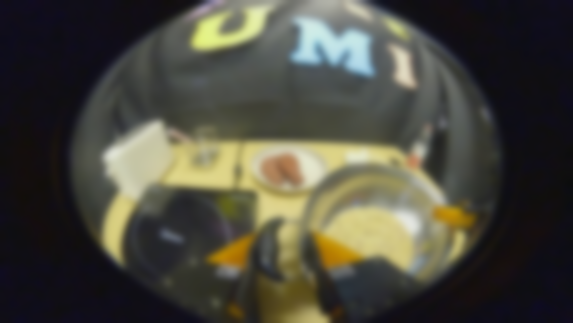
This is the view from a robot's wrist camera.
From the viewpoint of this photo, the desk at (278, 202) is 12.1 inches away.
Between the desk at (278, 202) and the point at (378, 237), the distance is 8.7 inches.
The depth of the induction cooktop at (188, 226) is 6.8 inches.
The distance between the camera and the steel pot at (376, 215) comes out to 8.1 inches.
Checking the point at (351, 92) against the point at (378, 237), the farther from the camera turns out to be the point at (351, 92).
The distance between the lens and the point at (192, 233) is 6.4 inches.
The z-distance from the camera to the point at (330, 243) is 4.0 inches.
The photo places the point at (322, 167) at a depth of 15.3 inches.
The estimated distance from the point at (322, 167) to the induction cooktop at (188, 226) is 13.9 inches.
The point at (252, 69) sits 15.1 inches from the camera.
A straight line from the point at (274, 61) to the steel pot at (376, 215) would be 22.6 inches long.
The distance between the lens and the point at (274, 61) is 14.8 inches.
